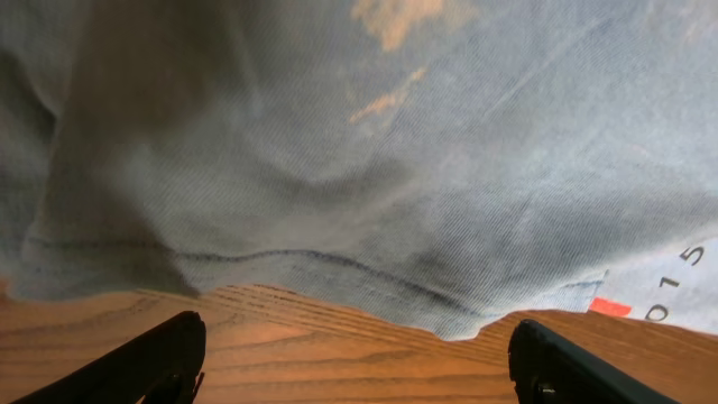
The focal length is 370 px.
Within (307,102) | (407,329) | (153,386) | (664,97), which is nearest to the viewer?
(153,386)

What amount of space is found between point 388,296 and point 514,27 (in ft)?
0.31

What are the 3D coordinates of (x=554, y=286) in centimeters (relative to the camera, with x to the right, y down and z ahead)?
(7.8, 3.4, 14.5)

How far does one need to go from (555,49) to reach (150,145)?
114mm

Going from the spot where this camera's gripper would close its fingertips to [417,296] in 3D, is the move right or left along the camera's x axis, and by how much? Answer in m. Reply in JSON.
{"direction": "right", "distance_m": 0.023}

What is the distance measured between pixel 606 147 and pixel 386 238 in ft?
0.27

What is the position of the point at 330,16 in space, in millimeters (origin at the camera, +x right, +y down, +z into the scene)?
(-7, -45, 87)

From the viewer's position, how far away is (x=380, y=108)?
3.98 inches

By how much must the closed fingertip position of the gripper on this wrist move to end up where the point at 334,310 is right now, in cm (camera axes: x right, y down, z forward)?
(-0.9, 0.8, 4.7)

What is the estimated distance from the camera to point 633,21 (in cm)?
10.2

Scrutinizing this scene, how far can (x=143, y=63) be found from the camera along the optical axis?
8.6 cm

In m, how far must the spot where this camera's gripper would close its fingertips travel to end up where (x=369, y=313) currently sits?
0.04

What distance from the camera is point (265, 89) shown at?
0.09 m

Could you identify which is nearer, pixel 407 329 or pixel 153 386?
pixel 153 386

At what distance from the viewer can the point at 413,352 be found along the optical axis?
0.545 ft

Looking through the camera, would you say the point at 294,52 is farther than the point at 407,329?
No

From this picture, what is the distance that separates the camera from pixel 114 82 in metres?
0.09

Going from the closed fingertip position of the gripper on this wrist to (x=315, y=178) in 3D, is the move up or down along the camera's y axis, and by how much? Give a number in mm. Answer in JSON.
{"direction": "up", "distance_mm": 41}

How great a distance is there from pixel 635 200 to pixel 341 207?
0.11 meters

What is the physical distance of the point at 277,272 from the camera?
0.12 metres

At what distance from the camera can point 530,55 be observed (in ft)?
0.33

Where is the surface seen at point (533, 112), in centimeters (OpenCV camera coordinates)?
(5.3, -2.8, 11.0)

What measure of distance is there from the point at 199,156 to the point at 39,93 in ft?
0.12

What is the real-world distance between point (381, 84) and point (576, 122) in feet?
0.21

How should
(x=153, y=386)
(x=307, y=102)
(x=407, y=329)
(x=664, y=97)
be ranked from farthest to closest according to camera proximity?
(x=407, y=329)
(x=664, y=97)
(x=307, y=102)
(x=153, y=386)

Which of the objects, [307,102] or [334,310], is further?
[334,310]

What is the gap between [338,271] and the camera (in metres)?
0.13
